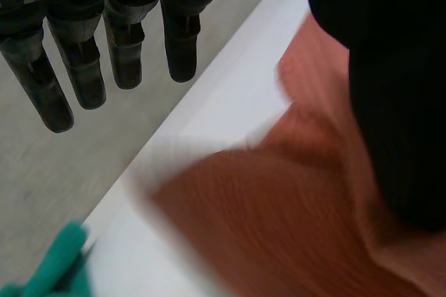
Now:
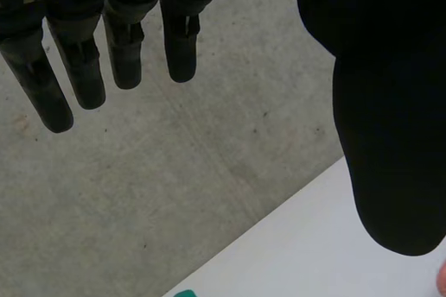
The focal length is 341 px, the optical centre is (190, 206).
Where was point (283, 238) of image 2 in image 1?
[169, 139]
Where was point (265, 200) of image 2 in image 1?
[151, 111]
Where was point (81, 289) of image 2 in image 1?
out of view
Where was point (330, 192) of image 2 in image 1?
[210, 79]
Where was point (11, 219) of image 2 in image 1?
out of view
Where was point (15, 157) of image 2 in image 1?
out of view
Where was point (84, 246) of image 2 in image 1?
out of view
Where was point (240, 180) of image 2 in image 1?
[116, 95]
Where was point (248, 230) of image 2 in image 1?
[140, 148]
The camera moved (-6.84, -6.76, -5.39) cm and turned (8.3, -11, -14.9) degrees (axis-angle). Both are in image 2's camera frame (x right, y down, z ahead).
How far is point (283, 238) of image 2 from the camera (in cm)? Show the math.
In image 1: (169, 139)
Lens distortion: small
Corrected for the turn = (169, 139) rotated by (-8.3, 11, 14.9) degrees = (245, 194)
Shift in y = 194 - 238 = -44 px
Pixels from centre = 194 - 206 = -12 px
Depth = (focal length * move down - pixels from centre * move ahead) / shift = (341 * (-6.76) - (-12) * (-5.39)) / (-44) = (-2305.16 - 64.68) / (-44) = -2369.84 / (-44) = 53.9 cm
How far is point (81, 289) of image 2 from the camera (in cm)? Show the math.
In image 1: out of view, so can't triangulate
Depth: about 64.0 cm
